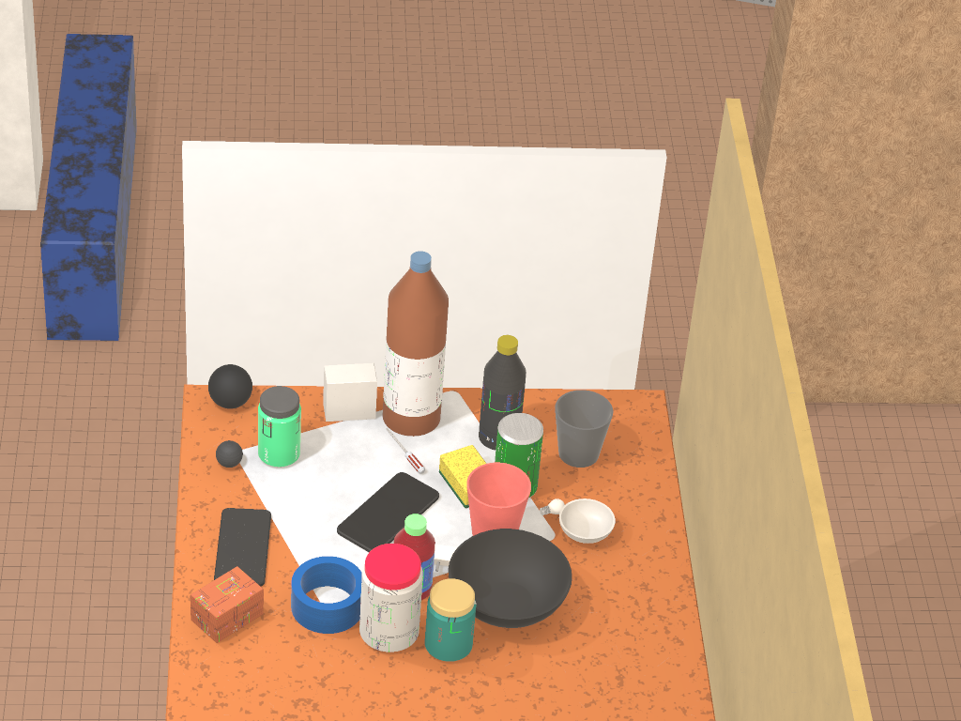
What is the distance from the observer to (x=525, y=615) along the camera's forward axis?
3.52 meters

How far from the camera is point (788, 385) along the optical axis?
3.10 meters

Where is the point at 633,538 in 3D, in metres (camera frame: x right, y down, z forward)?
(0.221, 0.257, 3.650)

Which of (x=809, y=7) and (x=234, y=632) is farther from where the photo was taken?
(x=809, y=7)

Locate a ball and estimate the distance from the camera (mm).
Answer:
[230,386], 3755 mm

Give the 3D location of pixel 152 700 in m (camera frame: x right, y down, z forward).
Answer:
(-0.547, 0.567, 4.203)

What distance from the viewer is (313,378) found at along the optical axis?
167.19 inches

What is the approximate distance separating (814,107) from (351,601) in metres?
1.42

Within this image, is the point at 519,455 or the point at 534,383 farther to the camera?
the point at 534,383

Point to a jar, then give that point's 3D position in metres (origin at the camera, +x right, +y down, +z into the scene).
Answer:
[390,597], at (-0.120, 0.317, 3.379)

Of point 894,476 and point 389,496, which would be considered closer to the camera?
point 389,496

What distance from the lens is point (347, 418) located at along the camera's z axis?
3793mm

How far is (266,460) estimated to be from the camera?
3705 millimetres

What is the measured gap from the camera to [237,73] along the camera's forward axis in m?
5.54

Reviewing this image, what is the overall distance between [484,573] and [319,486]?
295 mm

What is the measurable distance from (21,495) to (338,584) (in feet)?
3.88

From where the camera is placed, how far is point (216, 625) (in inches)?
134.95

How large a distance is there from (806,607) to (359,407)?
1024mm

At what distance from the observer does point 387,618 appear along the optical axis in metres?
3.41
